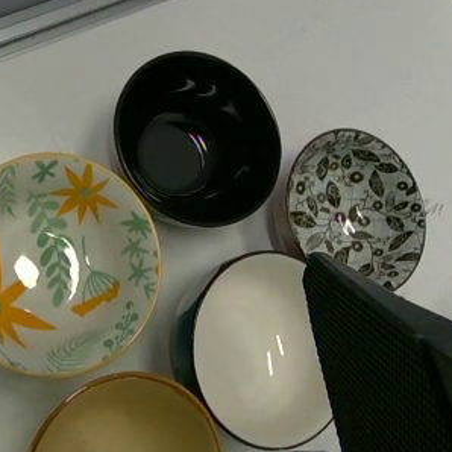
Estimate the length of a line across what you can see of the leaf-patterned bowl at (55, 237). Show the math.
Physical size ≈ 12.0 cm
Opposite edges: (35, 155), (75, 373)
Apparent size = √((75 - 35)² + (373 - 155)²) = 222 px
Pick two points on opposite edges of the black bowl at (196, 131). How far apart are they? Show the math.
Physical size ≈ 11.1 cm
Opposite edges: (146, 64), (247, 215)
Apparent size = √((247 - 146)² + (215 - 64)²) = 182 px
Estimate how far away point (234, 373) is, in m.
0.40
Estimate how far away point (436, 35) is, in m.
0.56
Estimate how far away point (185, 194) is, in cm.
40.2
